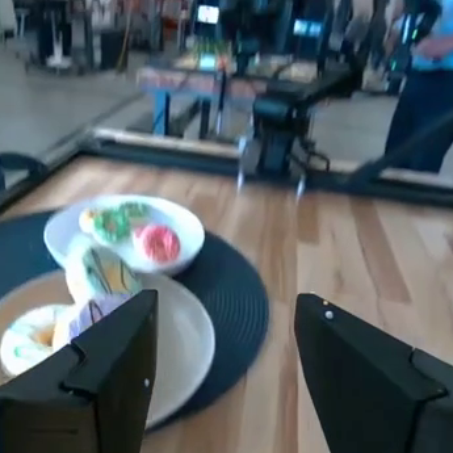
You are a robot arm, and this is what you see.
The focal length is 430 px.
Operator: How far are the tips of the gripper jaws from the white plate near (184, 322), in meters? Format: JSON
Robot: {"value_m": 0.296}
